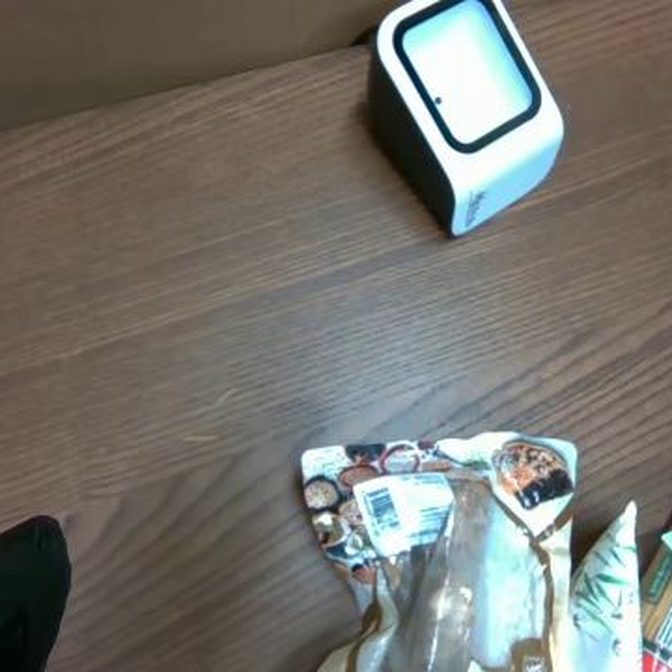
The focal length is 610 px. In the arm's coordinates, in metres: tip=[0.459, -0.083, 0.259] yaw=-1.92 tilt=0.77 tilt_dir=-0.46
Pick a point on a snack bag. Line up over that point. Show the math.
Snack bag: pixel (441, 516)
Spot straight below the gripper: (329, 539)
Gap right in the picture: about 0.057 m
Gap up in the picture: about 0.012 m
Picture right, in the arm's axes = (cos(yaw), sin(yaw)) = (cos(-1.92), sin(-1.92)) = (-0.342, -0.940)
Picture up, in the arm's axes = (-sin(yaw), cos(yaw)) = (0.940, -0.342)
Move = gap right * picture right + gap up * picture up = 0.057 * (-0.342, -0.940) + 0.012 * (0.940, -0.342) = (-0.008, -0.058) m
Goal = tip + move = (0.459, -0.083) + (-0.008, -0.058) = (0.451, -0.141) m
Distance to move = sqrt((-0.008)^2 + (-0.058)^2) = 0.059 m
Lined up before moving (within 0.02 m)? 0.059 >= 0.02, so no
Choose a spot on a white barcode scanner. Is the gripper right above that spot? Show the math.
White barcode scanner: pixel (462, 103)
Spot straight below the gripper: (329, 539)
Gap right in the picture: about 0.068 m
Gap up in the picture: about 0.241 m
Picture right, in the arm's axes = (cos(yaw), sin(yaw)) = (cos(-1.92), sin(-1.92)) = (-0.342, -0.940)
Picture up, in the arm's axes = (-sin(yaw), cos(yaw)) = (0.940, -0.342)
Move = gap right * picture right + gap up * picture up = 0.068 * (-0.342, -0.940) + 0.241 * (0.940, -0.342) = (0.203, -0.146) m
Goal = tip + move = (0.459, -0.083) + (0.203, -0.146) = (0.662, -0.229) m
Distance to move = sqrt(0.203^2 + (-0.146)^2) = 0.250 m
Lined up (within 0.02 m)? 0.250 >= 0.02, so no
